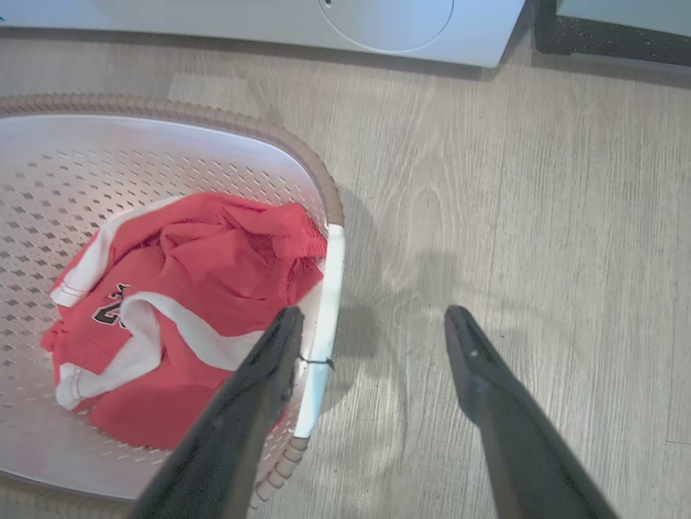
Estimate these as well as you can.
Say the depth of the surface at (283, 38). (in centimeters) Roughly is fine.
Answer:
It's about 34 centimeters away.
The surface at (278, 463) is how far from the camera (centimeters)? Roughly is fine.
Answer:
19 centimeters, roughly.
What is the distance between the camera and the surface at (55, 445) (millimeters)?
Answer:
Somewhere near 245 millimeters.
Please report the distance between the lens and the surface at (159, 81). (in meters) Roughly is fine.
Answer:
About 0.40 meters.
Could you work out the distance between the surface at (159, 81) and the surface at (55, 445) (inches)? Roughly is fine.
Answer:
It comes to 14 inches.
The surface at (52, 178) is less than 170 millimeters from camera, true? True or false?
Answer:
false
